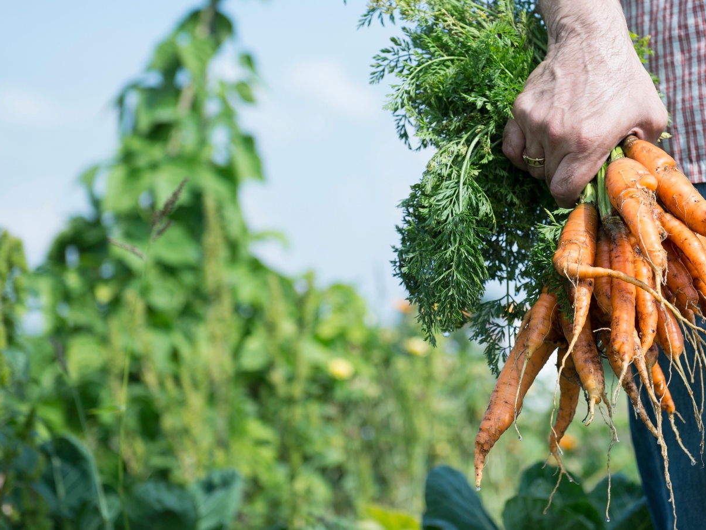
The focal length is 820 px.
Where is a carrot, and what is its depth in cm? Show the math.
Location: (578, 255)
Opposite edges: (582, 203), (591, 408)
Size in pixels = sqrt((591 - 582)**2 + (408 - 203)**2) = 205 px
True size ~ 15.0 cm
Depth = focal length * true size / size in pixels = 820 * 15.0 / 205 = 60.0 cm
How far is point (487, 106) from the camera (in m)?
0.666
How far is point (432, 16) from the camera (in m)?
0.713
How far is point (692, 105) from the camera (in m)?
0.674
